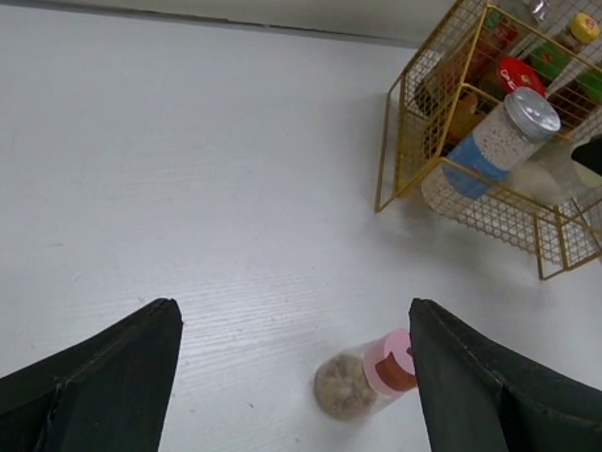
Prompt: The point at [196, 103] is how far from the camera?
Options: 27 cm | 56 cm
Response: 56 cm

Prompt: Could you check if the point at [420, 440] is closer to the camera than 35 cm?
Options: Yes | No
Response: No

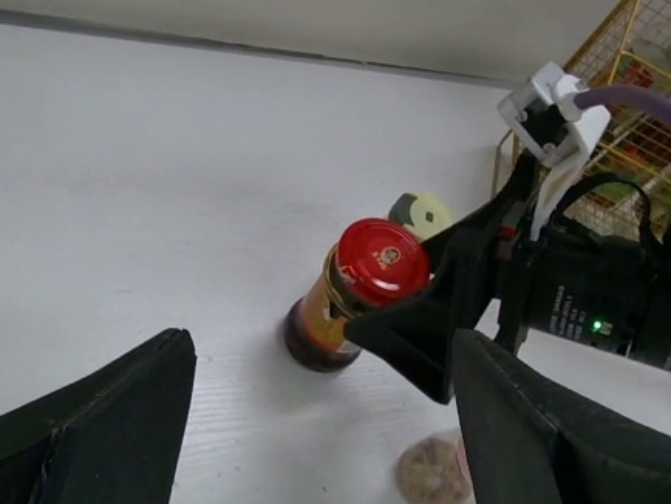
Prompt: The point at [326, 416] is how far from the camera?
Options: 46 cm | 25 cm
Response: 46 cm

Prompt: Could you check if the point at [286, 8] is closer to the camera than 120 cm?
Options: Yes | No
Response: Yes

